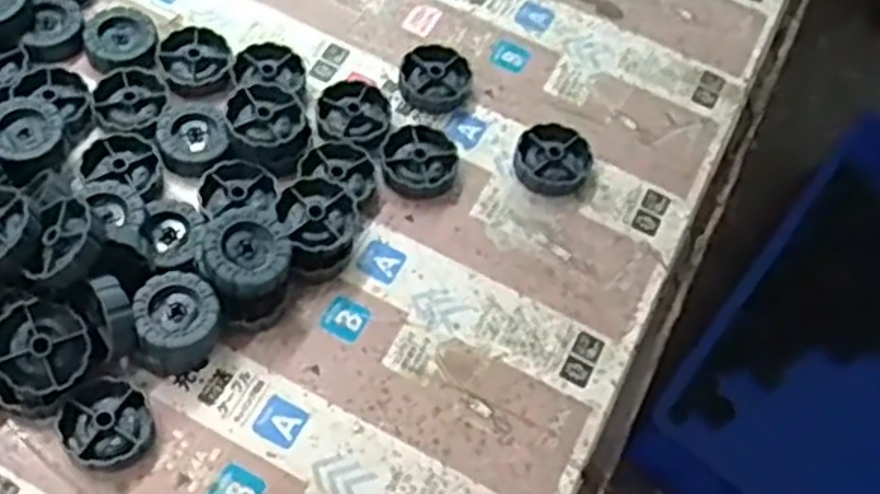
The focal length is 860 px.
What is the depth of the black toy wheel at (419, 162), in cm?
43.7
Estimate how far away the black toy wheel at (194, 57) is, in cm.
45.9
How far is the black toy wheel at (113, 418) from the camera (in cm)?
36.7
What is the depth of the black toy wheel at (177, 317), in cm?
38.4
